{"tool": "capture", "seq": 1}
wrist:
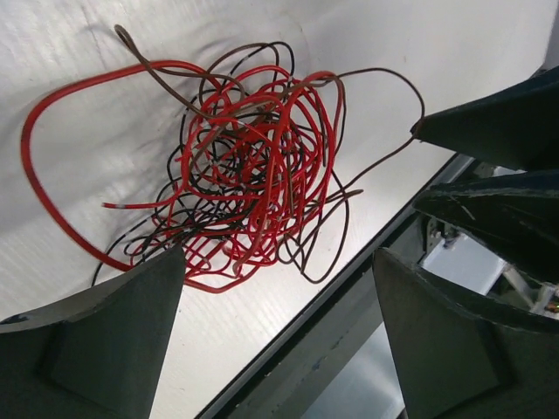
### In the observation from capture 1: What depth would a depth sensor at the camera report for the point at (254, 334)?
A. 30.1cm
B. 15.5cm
A. 30.1cm

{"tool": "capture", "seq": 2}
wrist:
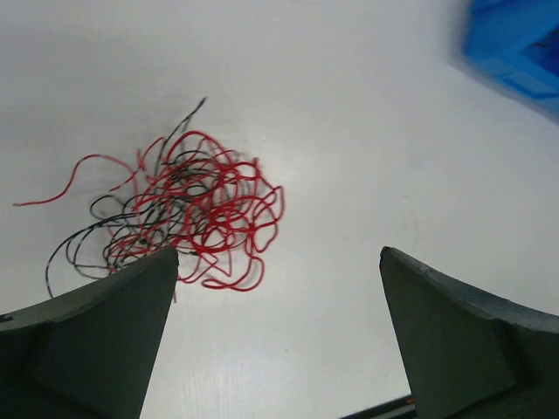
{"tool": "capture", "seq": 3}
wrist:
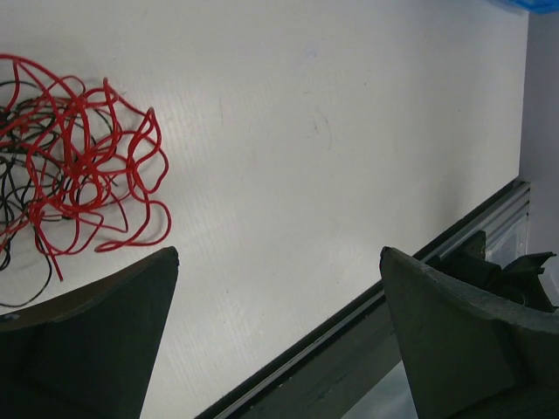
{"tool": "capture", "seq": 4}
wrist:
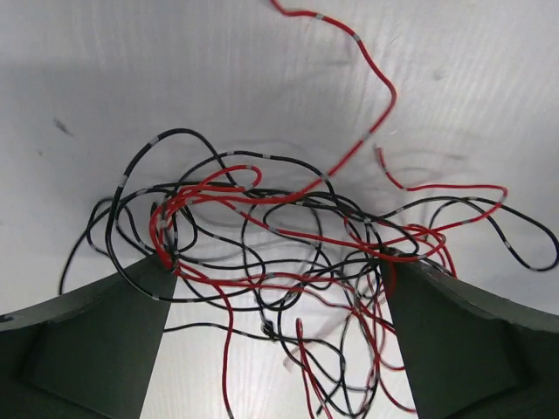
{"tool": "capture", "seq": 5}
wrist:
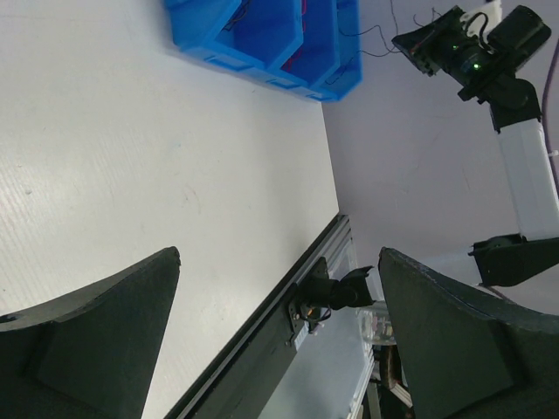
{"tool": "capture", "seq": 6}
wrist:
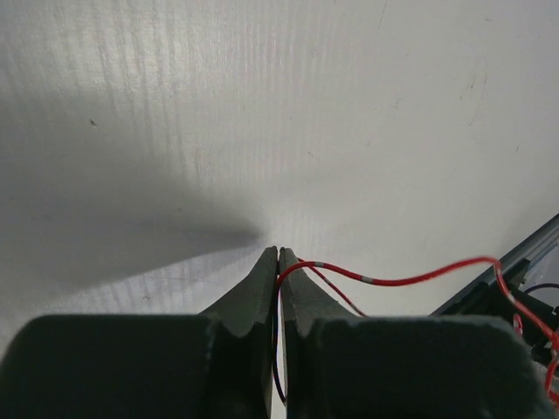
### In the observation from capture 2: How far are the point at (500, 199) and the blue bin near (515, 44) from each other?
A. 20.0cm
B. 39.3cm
A. 20.0cm

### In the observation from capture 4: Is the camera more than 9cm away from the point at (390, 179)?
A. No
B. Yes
B. Yes

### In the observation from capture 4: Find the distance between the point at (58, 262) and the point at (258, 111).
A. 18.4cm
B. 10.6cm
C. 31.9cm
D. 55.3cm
B. 10.6cm

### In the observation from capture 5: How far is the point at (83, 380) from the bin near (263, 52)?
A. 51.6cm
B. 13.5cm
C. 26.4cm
A. 51.6cm

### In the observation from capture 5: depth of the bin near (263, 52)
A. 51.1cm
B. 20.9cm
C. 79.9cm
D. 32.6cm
A. 51.1cm

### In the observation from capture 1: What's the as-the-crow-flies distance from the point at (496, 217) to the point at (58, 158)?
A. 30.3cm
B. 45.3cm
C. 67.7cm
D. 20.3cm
D. 20.3cm

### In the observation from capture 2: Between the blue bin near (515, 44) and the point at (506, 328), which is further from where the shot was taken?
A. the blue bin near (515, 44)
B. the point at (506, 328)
A. the blue bin near (515, 44)

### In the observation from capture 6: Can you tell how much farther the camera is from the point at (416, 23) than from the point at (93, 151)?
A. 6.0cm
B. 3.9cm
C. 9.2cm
A. 6.0cm

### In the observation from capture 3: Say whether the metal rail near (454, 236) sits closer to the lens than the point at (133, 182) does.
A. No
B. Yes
A. No

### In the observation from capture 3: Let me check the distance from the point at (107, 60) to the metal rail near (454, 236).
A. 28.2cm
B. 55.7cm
B. 55.7cm

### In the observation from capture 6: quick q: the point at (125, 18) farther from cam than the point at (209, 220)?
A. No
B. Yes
A. No

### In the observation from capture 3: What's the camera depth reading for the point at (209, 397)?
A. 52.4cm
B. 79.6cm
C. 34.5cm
C. 34.5cm

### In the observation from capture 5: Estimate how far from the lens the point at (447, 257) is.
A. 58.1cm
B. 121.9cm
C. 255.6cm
A. 58.1cm

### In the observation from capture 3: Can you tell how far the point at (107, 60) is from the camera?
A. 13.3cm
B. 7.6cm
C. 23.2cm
C. 23.2cm

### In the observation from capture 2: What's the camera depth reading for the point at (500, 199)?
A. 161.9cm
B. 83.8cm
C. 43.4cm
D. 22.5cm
C. 43.4cm

